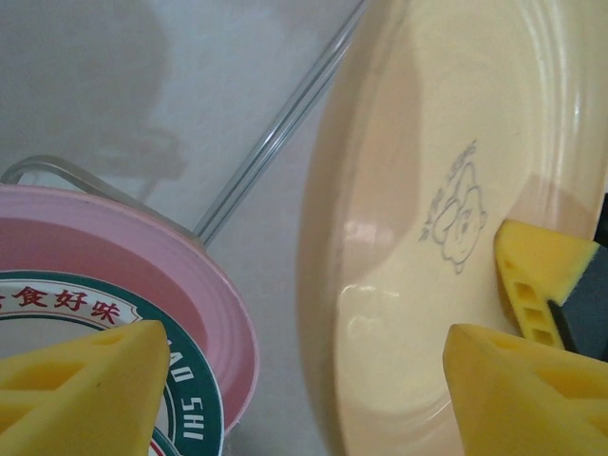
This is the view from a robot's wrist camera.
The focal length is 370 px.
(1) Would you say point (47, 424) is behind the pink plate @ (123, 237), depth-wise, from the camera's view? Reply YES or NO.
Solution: NO
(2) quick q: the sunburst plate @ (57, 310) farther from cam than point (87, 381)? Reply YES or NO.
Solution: YES
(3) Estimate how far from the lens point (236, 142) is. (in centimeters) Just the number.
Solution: 65.9
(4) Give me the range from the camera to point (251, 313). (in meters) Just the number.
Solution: 0.756
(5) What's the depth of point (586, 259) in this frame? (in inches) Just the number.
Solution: 6.2
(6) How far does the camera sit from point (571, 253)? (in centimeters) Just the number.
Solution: 16.0
